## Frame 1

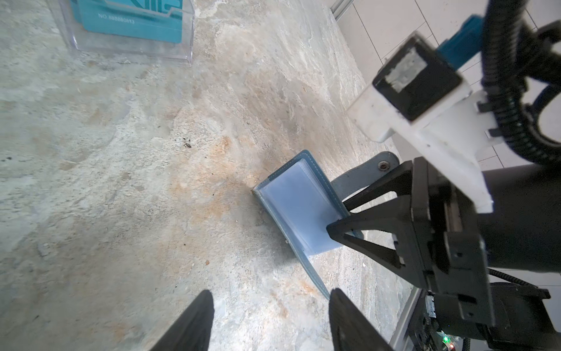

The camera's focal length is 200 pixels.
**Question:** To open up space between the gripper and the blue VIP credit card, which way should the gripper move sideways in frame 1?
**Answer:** right

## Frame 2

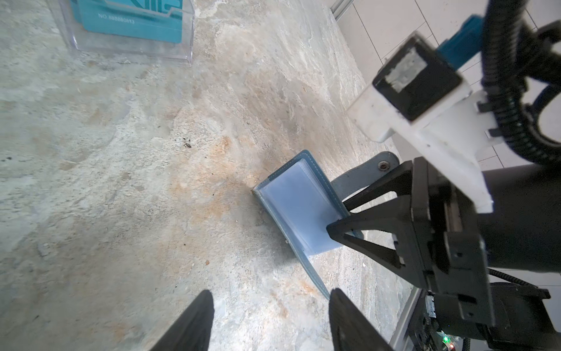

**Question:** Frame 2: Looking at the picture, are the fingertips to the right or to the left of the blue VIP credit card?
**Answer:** right

